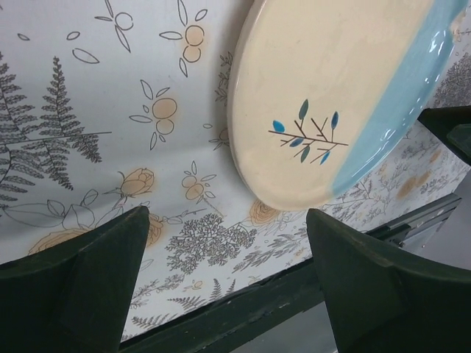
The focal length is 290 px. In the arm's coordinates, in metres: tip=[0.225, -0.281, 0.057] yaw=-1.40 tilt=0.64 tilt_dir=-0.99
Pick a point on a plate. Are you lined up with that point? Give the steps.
Plate: at (334, 79)
Where the gripper would land, going straight down: (190, 176)
Gap right in the image ≈ 0.102 m
Gap up in the image ≈ 0.045 m
Image right, in the arm's axes = (cos(yaw), sin(yaw)) = (cos(-1.40), sin(-1.40)) = (0.170, -0.985)
Image up, in the arm's axes = (-sin(yaw), cos(yaw)) = (0.985, 0.170)
Move = gap right × image right + gap up × image up = 0.102 × (0.170, -0.985) + 0.045 × (0.985, 0.170) = (0.062, -0.093) m
New position = tip + move = (0.225, -0.281) + (0.062, -0.093) = (0.287, -0.374) m
Length of the move = √(0.062² + (-0.093)²) = 0.112 m
Lined up (within 0.02 m)? 0.112 ≥ 0.02, so no
